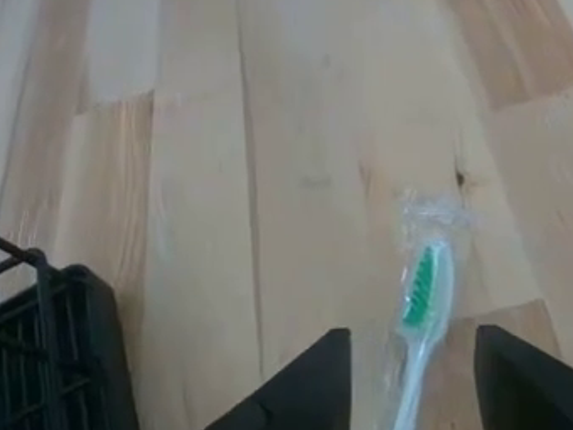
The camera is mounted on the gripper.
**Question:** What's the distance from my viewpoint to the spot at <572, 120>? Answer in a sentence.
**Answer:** The spot at <572, 120> sits about 6.7 inches away.

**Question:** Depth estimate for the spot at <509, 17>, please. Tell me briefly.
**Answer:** Estimated at 7.9 inches.

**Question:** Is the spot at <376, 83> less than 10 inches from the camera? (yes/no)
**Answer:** yes

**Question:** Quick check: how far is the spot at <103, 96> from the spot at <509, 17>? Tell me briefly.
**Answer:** 7.0 inches or so.

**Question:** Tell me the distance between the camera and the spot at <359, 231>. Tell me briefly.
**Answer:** 7.0 inches from the camera.

